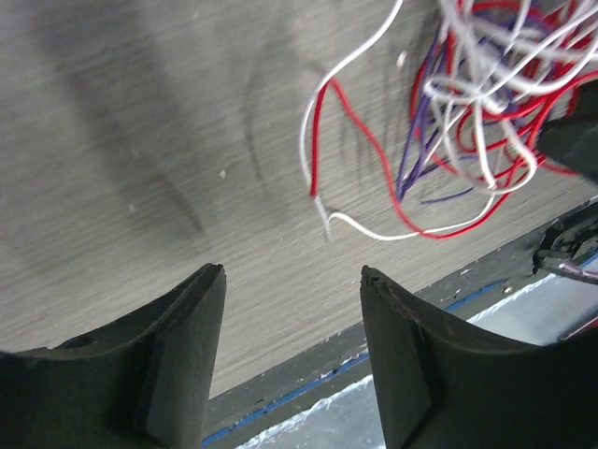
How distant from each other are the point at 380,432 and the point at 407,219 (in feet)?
1.509

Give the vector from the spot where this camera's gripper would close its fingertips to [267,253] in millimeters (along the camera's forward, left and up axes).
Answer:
(29, 12, 5)

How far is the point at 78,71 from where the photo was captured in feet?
0.316

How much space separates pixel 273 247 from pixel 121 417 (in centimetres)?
11.8

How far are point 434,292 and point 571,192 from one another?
0.435ft

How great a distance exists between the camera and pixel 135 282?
0.501ft

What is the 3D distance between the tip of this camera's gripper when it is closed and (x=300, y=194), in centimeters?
3.5

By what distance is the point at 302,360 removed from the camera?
273 millimetres

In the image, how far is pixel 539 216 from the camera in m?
0.290

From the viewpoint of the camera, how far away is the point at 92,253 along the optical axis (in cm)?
13.5

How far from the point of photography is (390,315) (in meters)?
0.101

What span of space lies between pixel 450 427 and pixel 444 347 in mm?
15

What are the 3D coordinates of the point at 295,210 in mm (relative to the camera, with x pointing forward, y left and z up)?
(167, 2, 7)

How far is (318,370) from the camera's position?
299 millimetres

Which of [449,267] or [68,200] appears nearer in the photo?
[68,200]

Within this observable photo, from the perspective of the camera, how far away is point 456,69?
13.8cm

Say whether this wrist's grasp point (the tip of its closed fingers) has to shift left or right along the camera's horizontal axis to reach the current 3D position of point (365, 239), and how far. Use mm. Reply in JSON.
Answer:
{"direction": "right", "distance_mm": 40}

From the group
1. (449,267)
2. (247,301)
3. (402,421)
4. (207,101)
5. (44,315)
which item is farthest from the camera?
(449,267)

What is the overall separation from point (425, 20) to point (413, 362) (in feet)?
0.386

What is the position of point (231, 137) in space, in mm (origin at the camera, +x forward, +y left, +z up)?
(129, 24, 31)

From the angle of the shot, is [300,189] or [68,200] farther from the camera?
[300,189]

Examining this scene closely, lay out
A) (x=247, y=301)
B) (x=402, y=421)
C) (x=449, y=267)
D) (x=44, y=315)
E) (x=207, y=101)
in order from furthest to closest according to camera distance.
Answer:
(x=449, y=267) > (x=247, y=301) > (x=44, y=315) > (x=207, y=101) > (x=402, y=421)

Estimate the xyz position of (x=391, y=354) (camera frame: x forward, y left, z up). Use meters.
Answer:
(0.101, -0.025, -0.035)

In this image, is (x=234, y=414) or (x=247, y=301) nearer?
(x=247, y=301)

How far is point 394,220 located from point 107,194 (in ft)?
0.474

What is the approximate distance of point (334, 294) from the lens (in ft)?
0.755

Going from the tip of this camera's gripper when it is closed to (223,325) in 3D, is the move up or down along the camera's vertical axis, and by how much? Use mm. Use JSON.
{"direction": "down", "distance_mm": 36}
